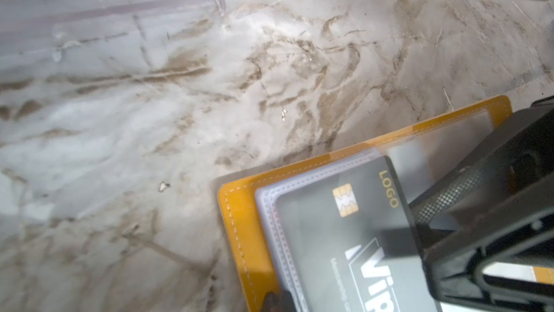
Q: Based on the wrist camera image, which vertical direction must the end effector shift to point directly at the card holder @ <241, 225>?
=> up
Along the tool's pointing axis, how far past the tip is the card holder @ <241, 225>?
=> 1.7 cm
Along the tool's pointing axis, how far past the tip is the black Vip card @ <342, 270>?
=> 0.9 cm
